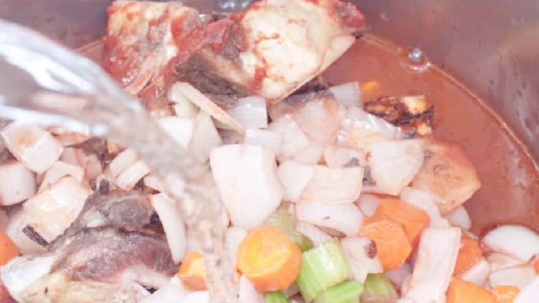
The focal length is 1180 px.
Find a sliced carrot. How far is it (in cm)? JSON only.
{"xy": [268, 258], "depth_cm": 44.1}
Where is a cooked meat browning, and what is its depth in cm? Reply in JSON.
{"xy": [404, 113], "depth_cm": 51.7}
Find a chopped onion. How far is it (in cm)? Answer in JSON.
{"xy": [246, 182], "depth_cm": 46.3}
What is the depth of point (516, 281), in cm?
47.1
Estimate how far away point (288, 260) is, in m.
0.440
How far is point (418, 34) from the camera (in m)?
0.549
